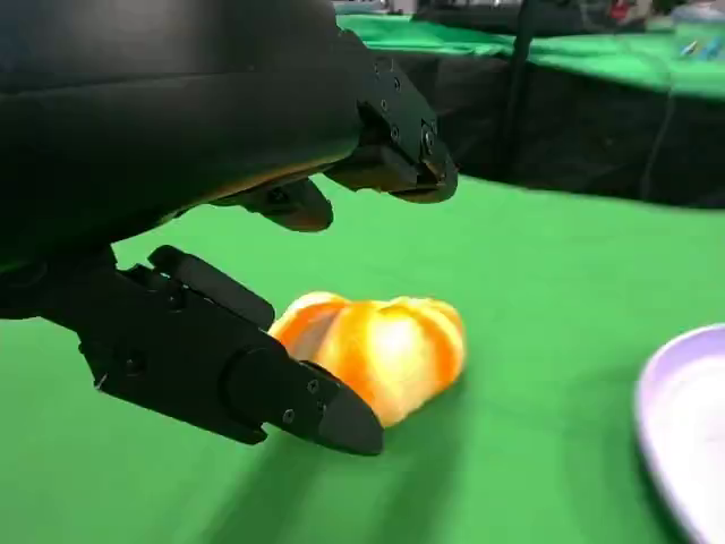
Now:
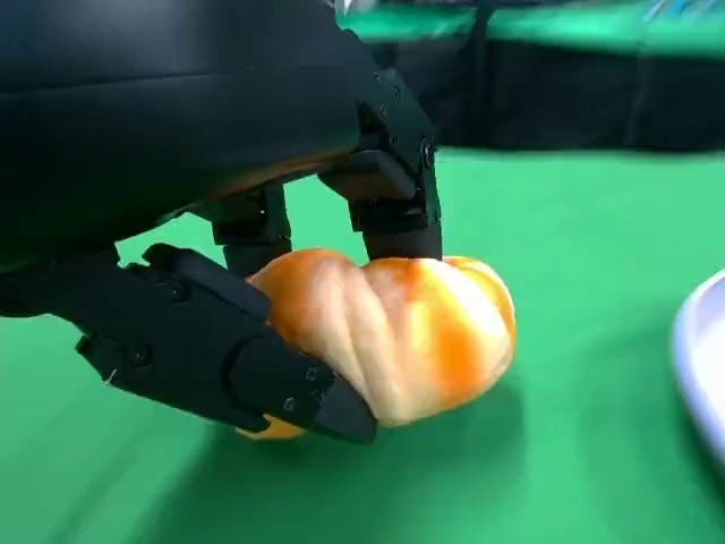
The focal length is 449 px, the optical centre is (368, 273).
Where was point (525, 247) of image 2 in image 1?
[540, 285]
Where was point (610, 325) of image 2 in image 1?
[601, 363]
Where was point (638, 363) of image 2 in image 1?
[619, 396]
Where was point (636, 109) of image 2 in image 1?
[658, 144]
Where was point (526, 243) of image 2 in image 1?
[541, 280]
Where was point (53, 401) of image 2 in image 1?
hidden
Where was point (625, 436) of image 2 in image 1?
[600, 453]
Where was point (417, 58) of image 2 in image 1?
[455, 77]
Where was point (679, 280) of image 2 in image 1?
[664, 328]
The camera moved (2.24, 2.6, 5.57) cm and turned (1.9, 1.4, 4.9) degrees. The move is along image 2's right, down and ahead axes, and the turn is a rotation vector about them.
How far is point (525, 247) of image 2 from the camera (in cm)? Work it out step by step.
Same point in image 1: (540, 285)
Lens distortion: small
Corrected for the turn = (540, 285) rotated by (-1.9, -1.4, -4.9) degrees = (529, 286)
Parallax in y = 286 - 247 = 39 px
Pixels from centre = 286 - 273 = 13 px
Depth = (focal length × move down - pixels from centre × move ahead) / parallax = (449 × 2.6 - 13 × 5.57) / 39 = (1167.4 - 72.41) / 39 = 1094.99 / 39 = 28.1 cm
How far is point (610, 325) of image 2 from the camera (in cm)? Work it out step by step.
Same point in image 1: (601, 363)
Lens distortion: small
Corrected for the turn = (601, 363) rotated by (-1.9, -1.4, -4.9) degrees = (596, 358)
Parallax in y = 358 - 325 = 33 px
Pixels from centre = 358 - 273 = 85 px
Depth = (focal length × move down - pixels from centre × move ahead) / parallax = (449 × 2.6 - 85 × 5.57) / 33 = (1167.4 - 473.45) / 33 = 693.95 / 33 = 21.0 cm
